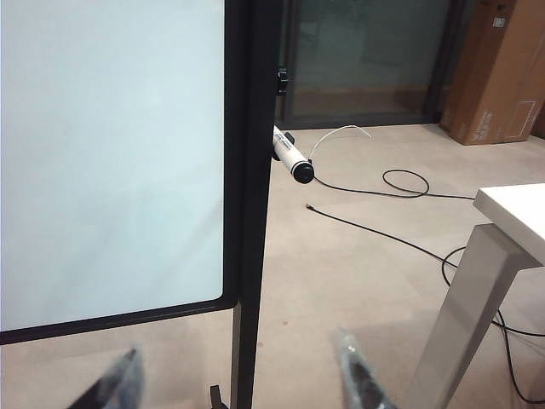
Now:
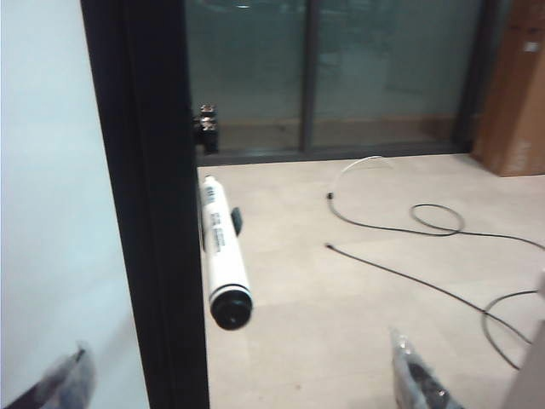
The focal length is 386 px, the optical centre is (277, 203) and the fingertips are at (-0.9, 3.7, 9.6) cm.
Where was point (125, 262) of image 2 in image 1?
[225, 155]
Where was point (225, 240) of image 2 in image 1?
[290, 145]
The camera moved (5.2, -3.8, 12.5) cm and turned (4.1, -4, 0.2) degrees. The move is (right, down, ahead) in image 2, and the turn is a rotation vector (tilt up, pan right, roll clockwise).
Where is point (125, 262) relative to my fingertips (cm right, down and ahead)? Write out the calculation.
Match in image 1: (225, 155)
Lens distortion: small
With the camera's turn undone = (225, 155) rotated by (-4.1, 4, -0.2) degrees = (252, 183)
Shift in x = 252 - 125 = 127 px
Pixels from centre = 252 - 277 = -25 px
Depth = (focal length × move right - pixels from centre × move ahead) / shift = (386 × 5.2 - (-25) × 12.5) / 127 = (2007.2 - (-312.5)) / 127 = 2319.7 / 127 = 18.3 cm
Right of the camera = (x - centre x) × depth / focal length = (125 - 277) × 18.3 / 386 = -7.2 cm
Down from the camera = (y - centre y) × depth / focal length = (262 - 203) × 18.3 / 386 = 2.8 cm
From the fingertips = (right, down, depth) - fingertips = (-7.2, 2.8, 18.3) - (-0.9, 3.7, 9.6) = (-6.3, -0.9, 8.7) cm
Would closing now pinch that exact spot? no
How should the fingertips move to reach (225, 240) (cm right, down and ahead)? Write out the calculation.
Match in image 1: (290, 145)
Lens distortion: small
With the camera's turn undone = (290, 145) rotated by (-4.1, 4, -0.2) degrees = (317, 173)
Shift in x = 317 - 225 = 92 px
Pixels from centre = 317 - 277 = 40 px
Depth = (focal length × move right - pixels from centre × move ahead) / shift = (386 × 5.2 - 40 × 12.5) / 92 = (2007.2 - 500) / 92 = 1507.2 / 92 = 16.4 cm
Right of the camera = (x - centre x) × depth / focal length = (225 - 277) × 16.4 / 386 = -2.2 cm
Down from the camera = (y - centre y) × depth / focal length = (240 - 203) × 16.4 / 386 = 1.6 cm
From the fingertips = (right, down, depth) - fingertips = (-2.2, 1.6, 16.4) - (-0.9, 3.7, 9.6) = (-1.3, -2.1, 6.8) cm
Would closing now pinch that exact spot? no
